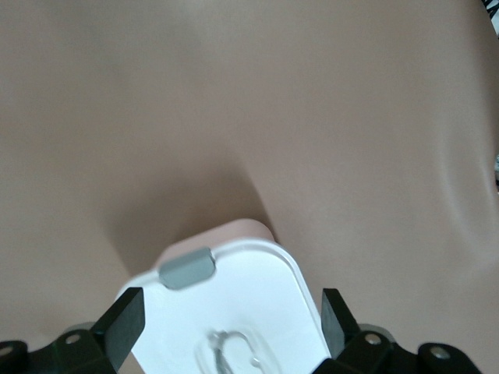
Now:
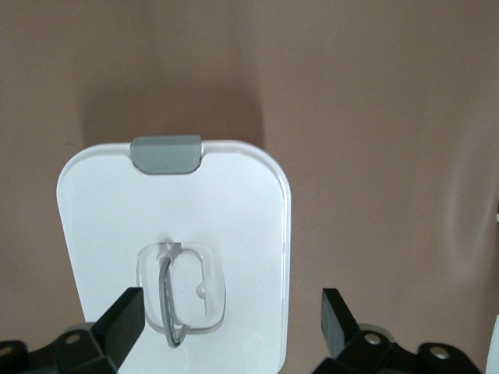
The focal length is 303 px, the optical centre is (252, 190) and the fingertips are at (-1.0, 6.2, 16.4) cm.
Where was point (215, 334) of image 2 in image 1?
out of view
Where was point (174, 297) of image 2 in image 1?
[234, 373]
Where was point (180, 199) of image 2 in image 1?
[210, 298]
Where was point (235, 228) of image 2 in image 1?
[263, 305]
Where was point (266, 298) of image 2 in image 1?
[310, 350]
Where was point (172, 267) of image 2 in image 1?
[224, 351]
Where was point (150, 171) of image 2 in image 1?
[180, 286]
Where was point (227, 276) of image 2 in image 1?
[270, 344]
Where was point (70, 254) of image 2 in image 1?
[144, 369]
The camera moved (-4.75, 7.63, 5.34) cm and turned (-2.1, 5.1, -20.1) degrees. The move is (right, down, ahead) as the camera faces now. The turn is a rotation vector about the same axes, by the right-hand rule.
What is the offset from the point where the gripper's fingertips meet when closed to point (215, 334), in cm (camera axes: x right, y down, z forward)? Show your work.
Match in image 1: out of view, so can't triangulate
Depth ≈ 35.9 cm
Right of the camera ≈ -4.3 cm
Down from the camera ≈ 17.2 cm
From the fingertips = (right, down, depth) − fingertips = (-4.3, 17.2, 35.9) − (-1.0, 6.2, 16.4) = (-3.3, 11.0, 19.5) cm
Would the fingertips close on that exact spot? no
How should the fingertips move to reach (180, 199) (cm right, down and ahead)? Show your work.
Match in image 1: (210, 298)
Lens distortion: small
With the camera's turn undone = (210, 298) rotated by (2.1, -5.1, 20.1) degrees = (150, 262)
Parallax in y = 262 − 199 = 63 px
Pixels from centre = 262 − 190 = 72 px
Depth = (focal length × move down − pixels from centre × move ahead) / parallax = (303 × 7.63 − 72 × 5.34) / 63 = (2311.89 − 384.48) / 63 = 1927.41 / 63 = 30.6 cm
Right of the camera = (x − centre x) × depth / focal length = (180 − 252) × 30.6 / 303 = -7.3 cm
Down from the camera = (y − centre y) × depth / focal length = (199 − 190) × 30.6 / 303 = 0.9 cm
From the fingertips = (right, down, depth) − fingertips = (-7.3, 0.9, 30.6) − (-1.0, 6.2, 16.4) = (-6.3, -5.3, 14.2) cm
Would the fingertips close on that exact spot? no
